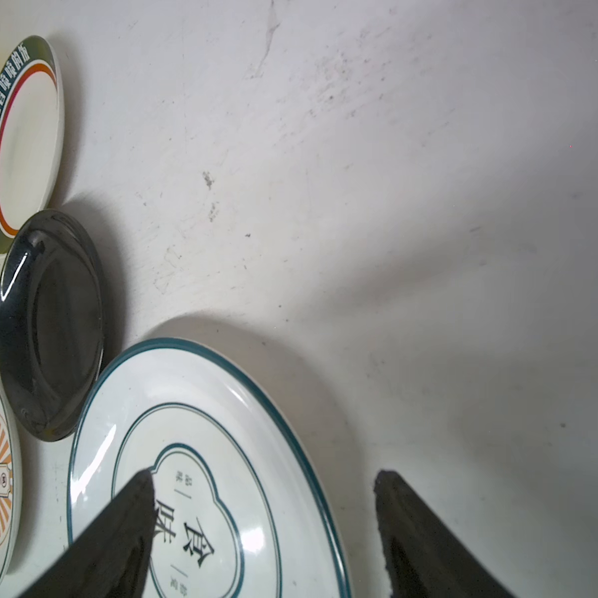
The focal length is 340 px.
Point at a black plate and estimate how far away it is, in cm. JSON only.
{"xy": [51, 320], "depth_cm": 25.8}
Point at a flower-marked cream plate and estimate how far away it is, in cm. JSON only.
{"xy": [177, 416], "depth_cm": 17.6}
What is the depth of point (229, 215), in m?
0.17
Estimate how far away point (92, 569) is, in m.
0.06
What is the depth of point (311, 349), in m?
0.14
